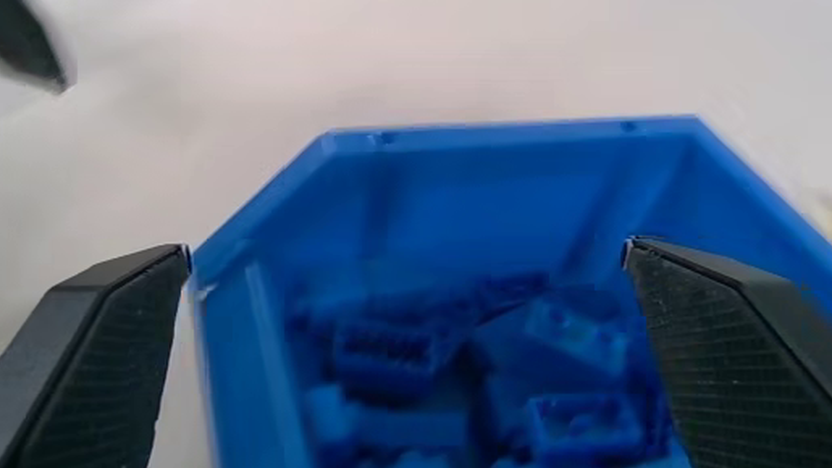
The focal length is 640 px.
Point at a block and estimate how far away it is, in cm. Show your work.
Position in the image: (584, 430)
Opposite edges: (584, 394), (587, 464)
Size in pixels = √((587 − 584)² + (464 − 394)²) = 70 px
Actual size ≈ 2.1 cm
Distance from the camera = focal length × actual size ÷ size in pixels = 640 × 2.1 ÷ 70 = 19.2 cm
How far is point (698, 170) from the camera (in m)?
0.222
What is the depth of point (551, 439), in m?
0.190
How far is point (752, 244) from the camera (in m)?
0.204
